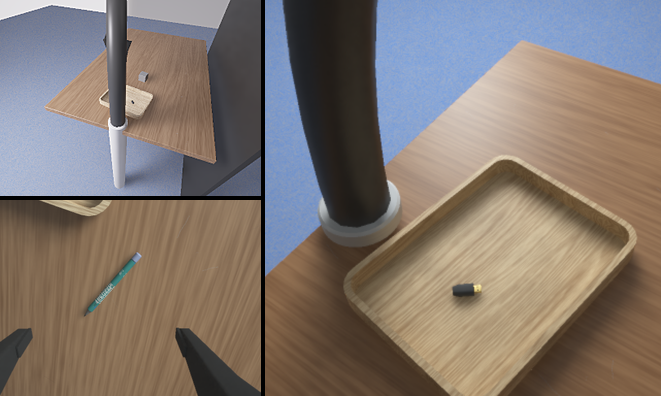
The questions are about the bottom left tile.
The depth gap between point (120, 275) and the farther point (127, 395) is 71 millimetres.
The distance from the camera to point (162, 212) is 265 millimetres.
The actual distance between the pen at (113, 283) and point (162, 212) is close to 89 millimetres.
Point (161, 236) and point (65, 335) are 166 millimetres apart.
The z-distance from the camera to the pen at (113, 283) is 281 millimetres.
Relative to the camera, point (65, 335) sits at a depth of 309 millimetres.
